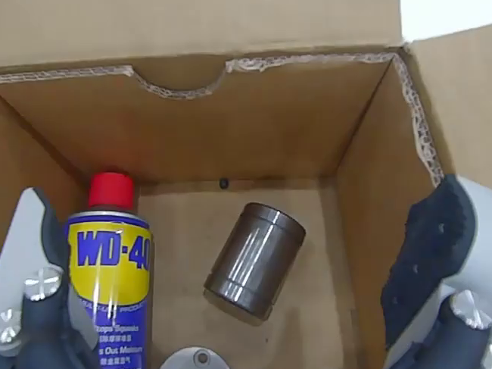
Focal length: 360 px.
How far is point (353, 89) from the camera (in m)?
0.203
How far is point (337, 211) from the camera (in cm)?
29.7
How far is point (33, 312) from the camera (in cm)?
7.5
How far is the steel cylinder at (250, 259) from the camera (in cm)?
25.6
